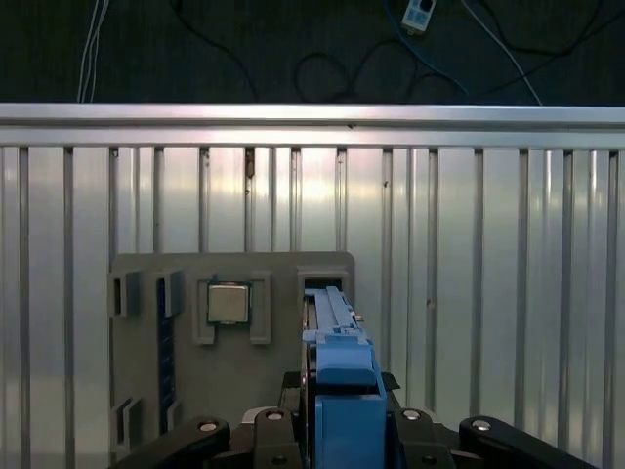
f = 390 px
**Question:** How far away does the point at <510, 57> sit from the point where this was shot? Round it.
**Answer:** 46 inches

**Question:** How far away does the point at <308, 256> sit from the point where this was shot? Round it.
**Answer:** 13 inches

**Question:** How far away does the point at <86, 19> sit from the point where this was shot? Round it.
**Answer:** 46 inches

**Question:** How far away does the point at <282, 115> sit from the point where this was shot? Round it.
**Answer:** 13 inches

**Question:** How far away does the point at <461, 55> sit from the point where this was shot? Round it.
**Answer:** 46 inches

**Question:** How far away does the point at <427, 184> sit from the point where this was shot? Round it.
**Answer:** 13 inches

